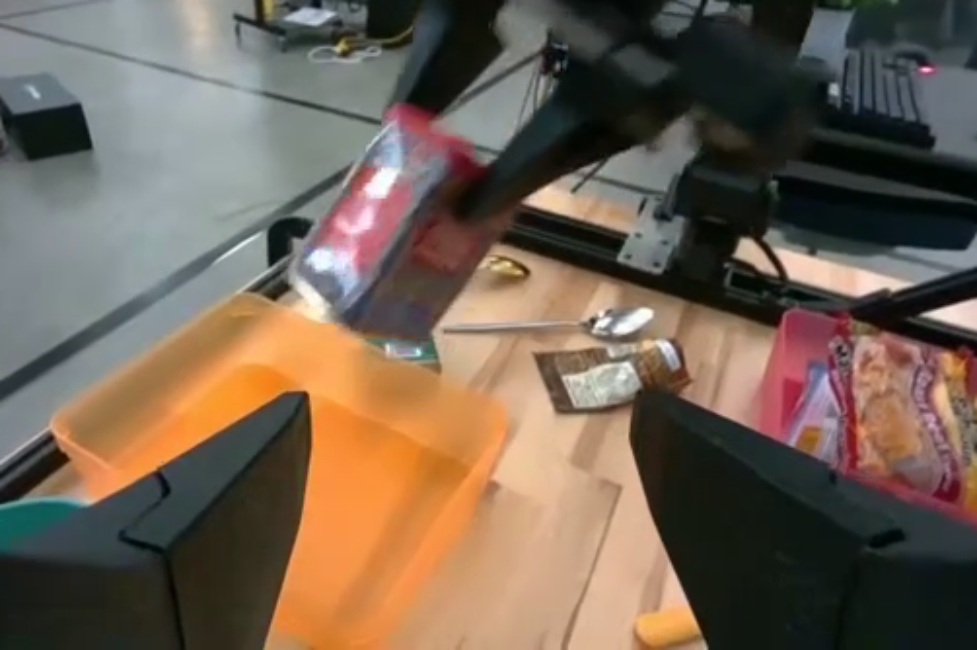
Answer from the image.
Input: Give me the longest visible dimension of the packet at pixel [596, 378]. Use cm. Round it.
Output: Approximately 12 centimetres.
